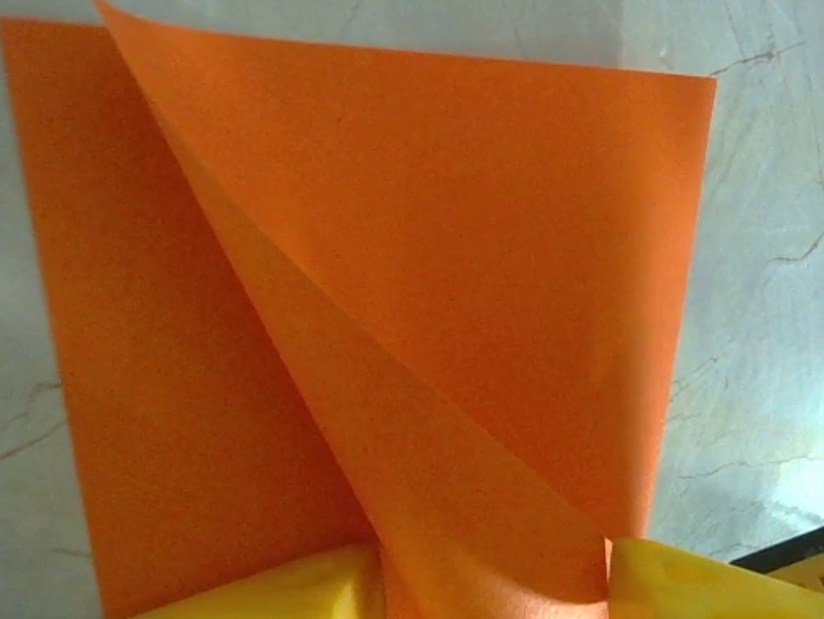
Approach-axis distance from fingertips to the paper at (463, 255), please. Report lengths in cm. Digits only. 1.6
Along the gripper frame's vertical axis, how far is the paper at (463, 255) from where the gripper points, in cm? Digits only. Use signs: + is up. +4.1
